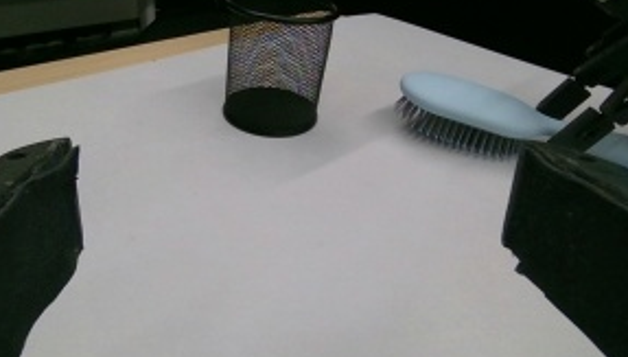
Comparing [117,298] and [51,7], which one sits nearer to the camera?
[117,298]

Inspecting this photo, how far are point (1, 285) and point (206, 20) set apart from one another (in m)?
1.302

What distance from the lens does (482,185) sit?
0.374 meters

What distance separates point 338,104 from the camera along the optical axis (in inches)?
18.04

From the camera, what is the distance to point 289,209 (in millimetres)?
316

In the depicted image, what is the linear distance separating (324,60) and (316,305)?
0.203 meters

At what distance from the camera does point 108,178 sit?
312mm

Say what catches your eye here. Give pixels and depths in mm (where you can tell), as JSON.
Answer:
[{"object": "hairbrush", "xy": [475, 112], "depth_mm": 390}, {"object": "mesh cup", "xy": [276, 62]}]

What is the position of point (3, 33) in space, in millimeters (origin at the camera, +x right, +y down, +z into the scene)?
(-1038, -483, 1458)

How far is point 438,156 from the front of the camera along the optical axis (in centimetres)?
40.1

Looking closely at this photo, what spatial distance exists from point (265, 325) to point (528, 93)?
43.9cm

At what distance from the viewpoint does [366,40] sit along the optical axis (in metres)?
0.629

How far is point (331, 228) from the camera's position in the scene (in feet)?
1.003

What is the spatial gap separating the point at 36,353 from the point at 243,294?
10.1cm

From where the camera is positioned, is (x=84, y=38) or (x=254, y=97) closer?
(x=254, y=97)

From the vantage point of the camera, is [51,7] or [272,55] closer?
[272,55]

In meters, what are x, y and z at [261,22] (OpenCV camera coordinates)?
(-0.038, -0.111, 0.333)

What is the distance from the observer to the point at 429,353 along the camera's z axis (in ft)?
0.789
